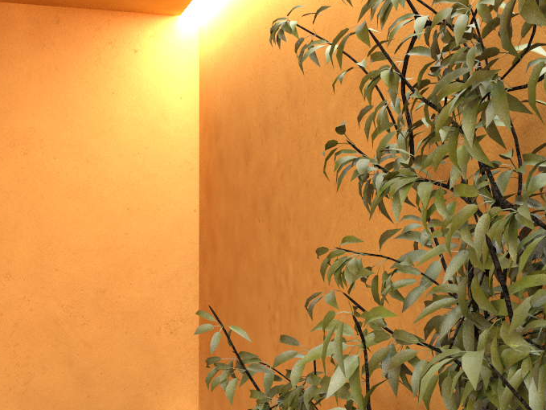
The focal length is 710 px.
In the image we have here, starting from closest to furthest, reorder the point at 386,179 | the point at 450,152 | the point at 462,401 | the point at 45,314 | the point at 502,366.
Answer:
the point at 502,366, the point at 462,401, the point at 450,152, the point at 386,179, the point at 45,314

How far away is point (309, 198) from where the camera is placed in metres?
2.73

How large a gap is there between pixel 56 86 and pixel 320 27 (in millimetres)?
2281

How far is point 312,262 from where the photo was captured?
2.70 meters

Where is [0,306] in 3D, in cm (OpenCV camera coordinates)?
(-164, 61, 426)

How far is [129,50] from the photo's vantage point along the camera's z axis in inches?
176

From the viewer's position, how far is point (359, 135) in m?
2.30

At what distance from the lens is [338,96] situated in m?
2.46

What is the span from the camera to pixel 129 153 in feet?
14.7

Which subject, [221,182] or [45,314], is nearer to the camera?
[221,182]

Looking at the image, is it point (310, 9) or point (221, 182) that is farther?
point (221, 182)

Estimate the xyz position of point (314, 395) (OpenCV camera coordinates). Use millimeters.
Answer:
(83, 386, 1450)

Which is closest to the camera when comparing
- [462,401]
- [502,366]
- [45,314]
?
[502,366]

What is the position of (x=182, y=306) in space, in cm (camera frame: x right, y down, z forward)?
(-59, 66, 460)

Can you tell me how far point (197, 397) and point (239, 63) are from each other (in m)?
2.23

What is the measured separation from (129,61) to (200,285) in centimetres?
149

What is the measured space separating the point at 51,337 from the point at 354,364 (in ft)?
11.9

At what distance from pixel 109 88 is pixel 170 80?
0.39 metres

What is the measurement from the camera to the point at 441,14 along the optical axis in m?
1.24

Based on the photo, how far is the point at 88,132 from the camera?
440 cm

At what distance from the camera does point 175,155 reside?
4.58 m

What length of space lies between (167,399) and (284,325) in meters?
1.88

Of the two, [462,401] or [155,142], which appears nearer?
[462,401]
